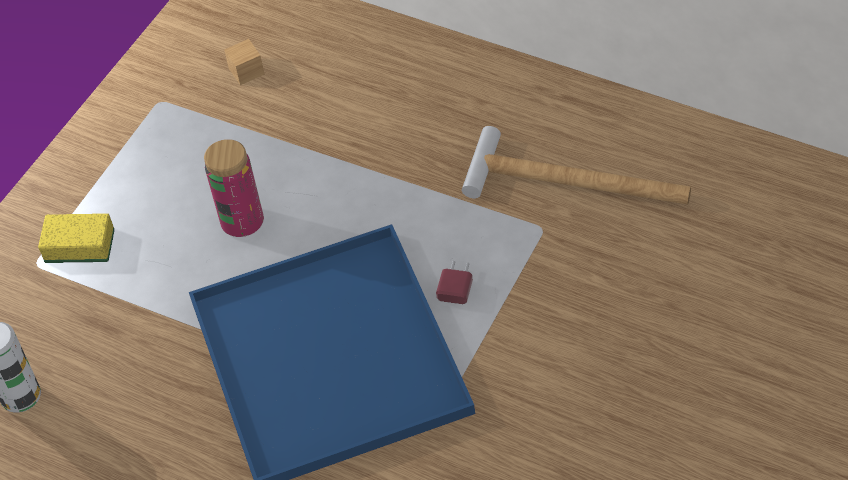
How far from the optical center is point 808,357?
2212 mm

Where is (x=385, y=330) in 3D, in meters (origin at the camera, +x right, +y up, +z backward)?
(-0.050, -0.117, -2.287)

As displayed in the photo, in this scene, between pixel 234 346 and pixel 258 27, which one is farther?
pixel 258 27

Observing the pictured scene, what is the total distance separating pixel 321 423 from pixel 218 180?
0.352 meters

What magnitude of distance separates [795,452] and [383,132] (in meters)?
0.748

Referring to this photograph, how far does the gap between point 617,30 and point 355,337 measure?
64.0 cm

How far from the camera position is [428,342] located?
7.447ft

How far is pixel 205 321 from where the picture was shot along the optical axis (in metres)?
2.320

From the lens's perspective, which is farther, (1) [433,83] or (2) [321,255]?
(1) [433,83]

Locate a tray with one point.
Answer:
[329,356]

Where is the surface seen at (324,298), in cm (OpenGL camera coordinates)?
(-13.1, -7.7, -232.7)

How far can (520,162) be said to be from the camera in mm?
2414

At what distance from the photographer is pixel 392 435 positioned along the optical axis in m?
2.172

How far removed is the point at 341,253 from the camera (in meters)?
2.371

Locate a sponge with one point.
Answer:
(76, 238)

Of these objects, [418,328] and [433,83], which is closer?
[418,328]

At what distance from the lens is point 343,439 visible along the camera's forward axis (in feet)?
7.188

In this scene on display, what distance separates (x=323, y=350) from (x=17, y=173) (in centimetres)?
162.5

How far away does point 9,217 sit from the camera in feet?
8.084
